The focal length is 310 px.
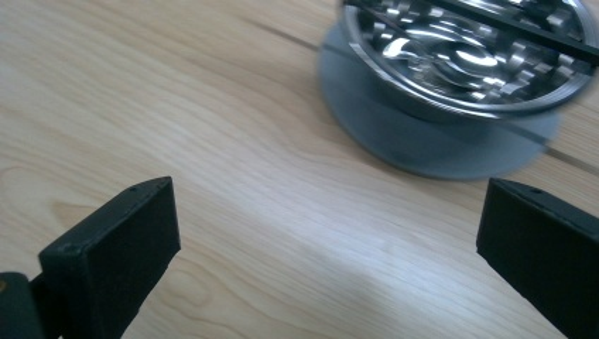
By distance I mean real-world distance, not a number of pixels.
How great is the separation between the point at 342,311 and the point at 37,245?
157 millimetres

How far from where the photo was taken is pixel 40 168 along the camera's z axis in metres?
0.174

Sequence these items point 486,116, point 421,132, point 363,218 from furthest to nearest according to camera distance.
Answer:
point 421,132 > point 363,218 > point 486,116

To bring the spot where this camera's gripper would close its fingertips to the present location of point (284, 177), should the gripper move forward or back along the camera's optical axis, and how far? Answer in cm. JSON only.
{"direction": "forward", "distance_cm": 6.2}

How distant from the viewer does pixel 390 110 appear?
0.628 ft

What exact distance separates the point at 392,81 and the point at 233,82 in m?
0.108

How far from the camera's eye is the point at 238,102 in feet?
0.648

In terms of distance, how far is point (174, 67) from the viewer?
210 millimetres

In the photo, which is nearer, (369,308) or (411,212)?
(369,308)

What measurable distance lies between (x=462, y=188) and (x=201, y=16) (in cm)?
21.9

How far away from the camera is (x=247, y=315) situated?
5.61 inches

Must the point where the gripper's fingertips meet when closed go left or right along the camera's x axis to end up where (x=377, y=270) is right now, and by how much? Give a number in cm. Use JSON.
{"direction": "right", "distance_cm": 3.0}

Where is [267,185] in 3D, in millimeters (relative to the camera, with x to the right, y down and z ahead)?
(-17, 9, 172)

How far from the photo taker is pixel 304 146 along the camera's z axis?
7.23 inches

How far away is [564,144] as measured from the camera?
0.613ft

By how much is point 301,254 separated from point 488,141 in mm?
129

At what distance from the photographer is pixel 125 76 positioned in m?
0.205

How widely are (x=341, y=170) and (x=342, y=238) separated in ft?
0.129

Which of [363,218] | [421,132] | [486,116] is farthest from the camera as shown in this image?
[421,132]

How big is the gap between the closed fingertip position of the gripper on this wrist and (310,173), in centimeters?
6.4

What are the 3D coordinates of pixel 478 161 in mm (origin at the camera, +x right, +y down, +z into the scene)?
(103, -4, 176)

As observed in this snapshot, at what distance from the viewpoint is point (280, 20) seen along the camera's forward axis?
23.2 cm

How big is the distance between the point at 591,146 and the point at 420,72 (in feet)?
0.368

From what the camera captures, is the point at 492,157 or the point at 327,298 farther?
the point at 492,157

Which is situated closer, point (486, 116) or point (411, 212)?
point (486, 116)

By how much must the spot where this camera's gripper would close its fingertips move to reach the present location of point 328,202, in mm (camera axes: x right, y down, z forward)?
(7, 12, 55)

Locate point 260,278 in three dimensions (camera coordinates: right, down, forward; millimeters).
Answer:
(-19, 54, 150)
